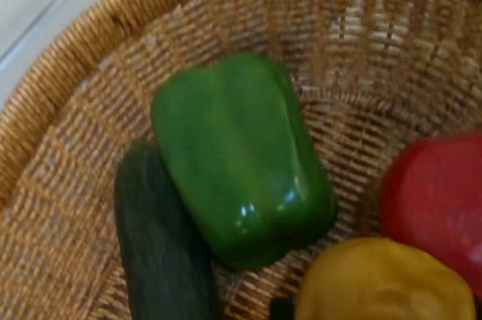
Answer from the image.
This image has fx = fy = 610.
<question>Is the green bell pepper seen at 245,166 too wide for fingers limited to a 0.03 m opening?</question>
<answer>Yes</answer>
<question>in the image, relative to the red pepper seen at 477,200, is the green bell pepper seen at 245,166 left or right?</question>
<answer>left</answer>
<question>The green bell pepper seen at 245,166 stays put; if you carried the wicker basket seen at 394,61 there, would you move it right or left across the image?</question>
<answer>left</answer>
<question>How must the wicker basket seen at 394,61 translate in the camera frame (left/right, up/down, forward/back) to arrive where the dark cucumber seen at 175,306 is? In m, please.</question>
<answer>left: 0.105; down: 0.118; back: 0.027</answer>
